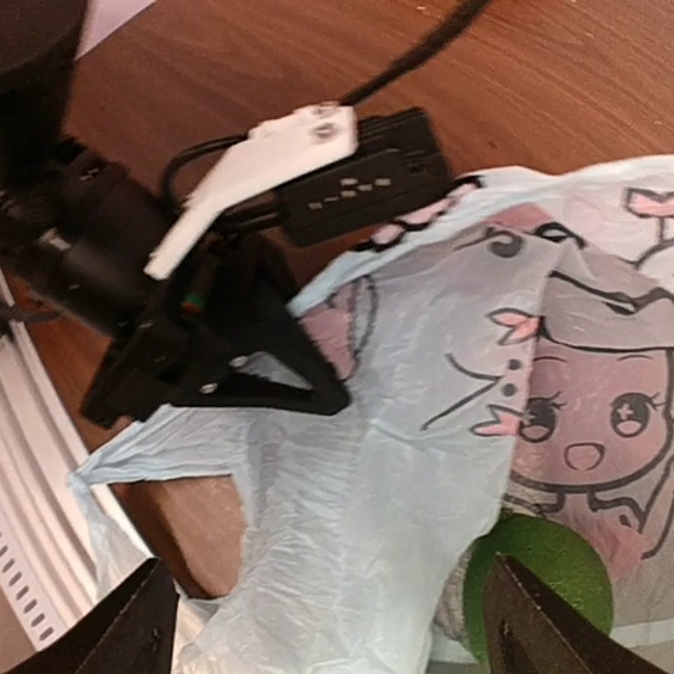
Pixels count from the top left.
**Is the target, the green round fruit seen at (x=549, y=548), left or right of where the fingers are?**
right

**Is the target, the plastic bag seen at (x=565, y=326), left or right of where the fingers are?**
right

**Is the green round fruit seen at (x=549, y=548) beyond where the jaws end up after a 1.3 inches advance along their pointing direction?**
Yes

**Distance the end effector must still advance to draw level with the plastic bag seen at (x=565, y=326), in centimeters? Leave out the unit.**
14.7

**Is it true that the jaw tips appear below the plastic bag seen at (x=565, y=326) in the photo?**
Yes

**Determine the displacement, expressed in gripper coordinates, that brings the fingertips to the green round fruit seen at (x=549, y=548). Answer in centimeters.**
right 9.9 / down 7.2 / forward 6.5

